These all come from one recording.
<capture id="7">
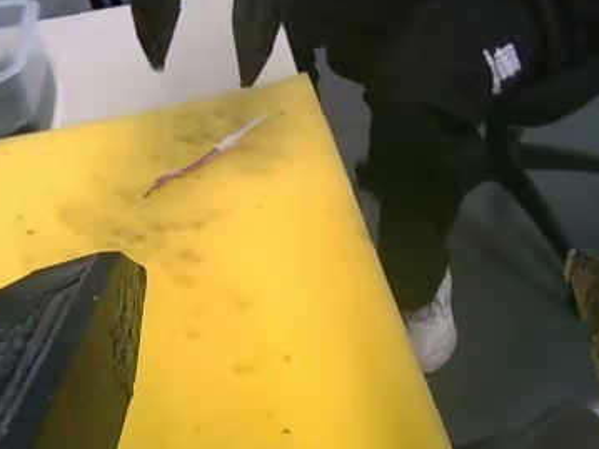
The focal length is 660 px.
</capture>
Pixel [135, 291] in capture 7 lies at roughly 9.8 centimeters from the camera.
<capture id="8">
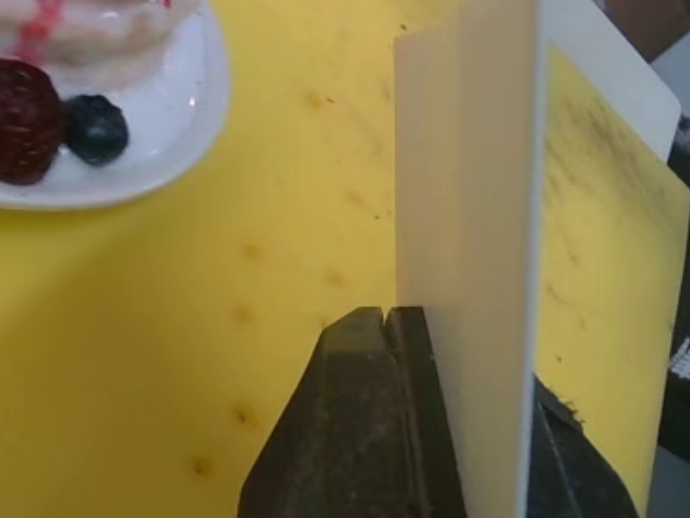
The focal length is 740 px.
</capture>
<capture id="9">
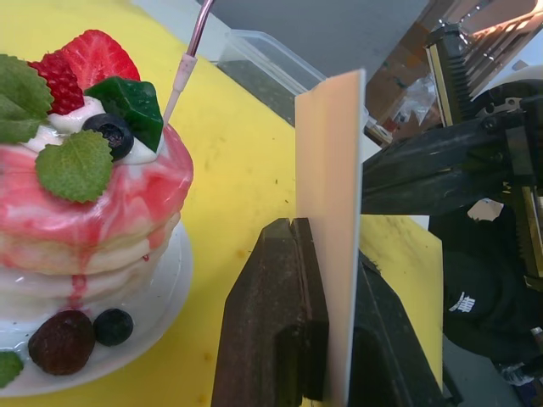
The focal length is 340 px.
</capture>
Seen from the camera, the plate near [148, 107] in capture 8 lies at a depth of 14.3 centimeters.
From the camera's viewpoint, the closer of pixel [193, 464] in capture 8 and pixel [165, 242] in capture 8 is pixel [193, 464] in capture 8.
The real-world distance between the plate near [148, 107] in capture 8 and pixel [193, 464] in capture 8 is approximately 6.9 centimeters.
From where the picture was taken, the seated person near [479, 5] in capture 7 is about 86.1 centimeters away.
